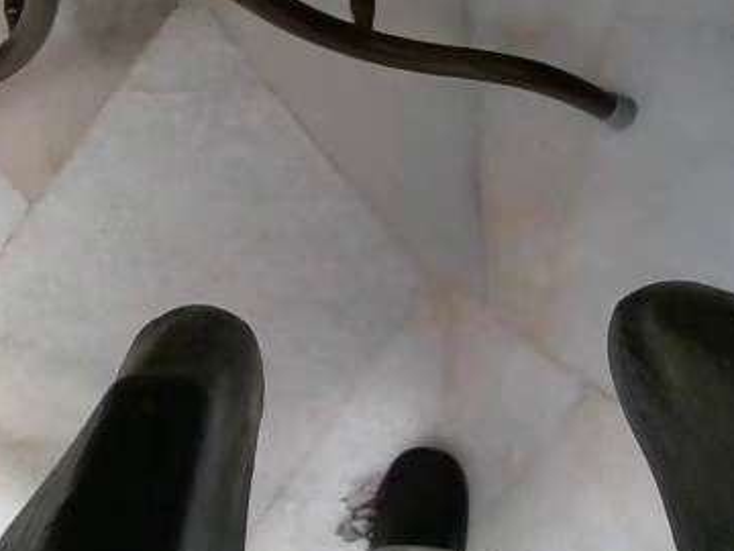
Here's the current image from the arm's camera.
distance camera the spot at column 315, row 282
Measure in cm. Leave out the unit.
67.3
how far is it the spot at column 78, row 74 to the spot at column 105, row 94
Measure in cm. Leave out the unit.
3.3
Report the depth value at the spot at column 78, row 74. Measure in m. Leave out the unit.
0.723
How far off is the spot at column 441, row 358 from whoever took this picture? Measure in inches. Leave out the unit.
25.8
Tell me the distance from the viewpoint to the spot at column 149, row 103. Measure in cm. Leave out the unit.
71.1
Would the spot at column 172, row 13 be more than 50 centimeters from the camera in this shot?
Yes
